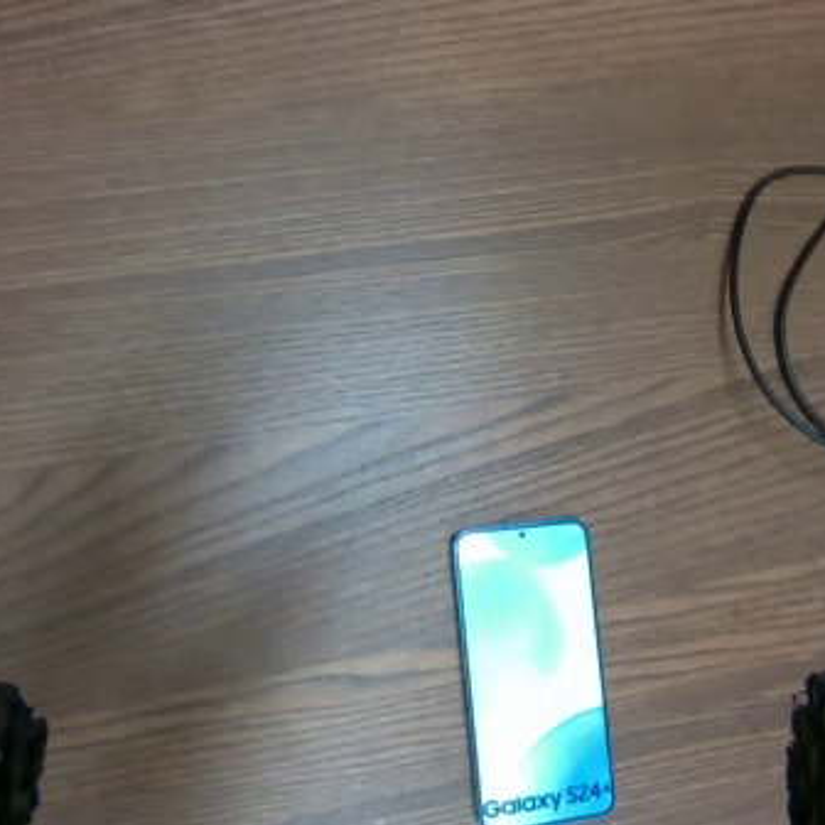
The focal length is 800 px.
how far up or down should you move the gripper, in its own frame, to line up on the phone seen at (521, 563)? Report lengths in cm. Down: 17.2 cm
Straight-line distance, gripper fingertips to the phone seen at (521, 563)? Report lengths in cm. About 33.4 cm
